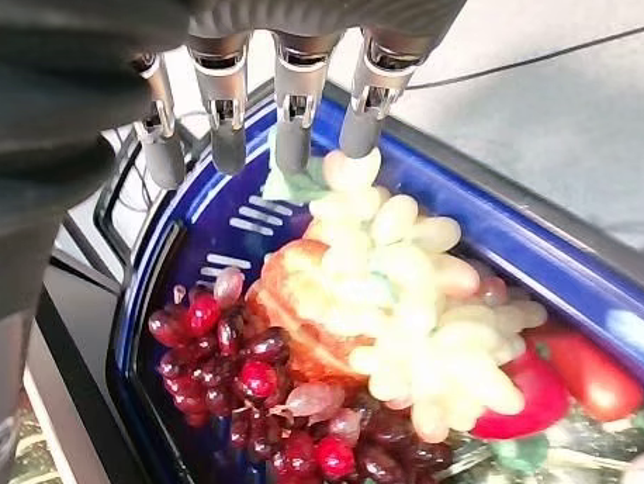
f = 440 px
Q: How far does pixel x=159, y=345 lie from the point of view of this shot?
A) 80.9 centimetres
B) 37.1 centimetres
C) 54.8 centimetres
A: B) 37.1 centimetres
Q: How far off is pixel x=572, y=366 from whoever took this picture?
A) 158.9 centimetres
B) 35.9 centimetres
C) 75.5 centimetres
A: B) 35.9 centimetres
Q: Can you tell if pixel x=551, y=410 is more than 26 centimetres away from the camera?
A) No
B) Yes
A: B) Yes
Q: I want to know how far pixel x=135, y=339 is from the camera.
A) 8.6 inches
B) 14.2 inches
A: B) 14.2 inches
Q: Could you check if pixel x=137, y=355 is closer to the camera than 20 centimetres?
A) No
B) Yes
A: A) No
